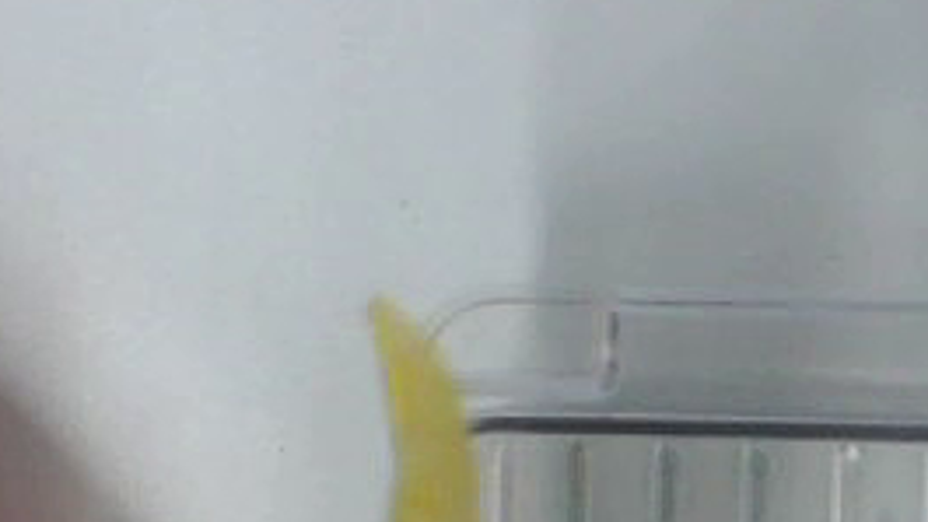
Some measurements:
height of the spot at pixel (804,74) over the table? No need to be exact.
about 0 cm
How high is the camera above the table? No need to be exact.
about 21 cm
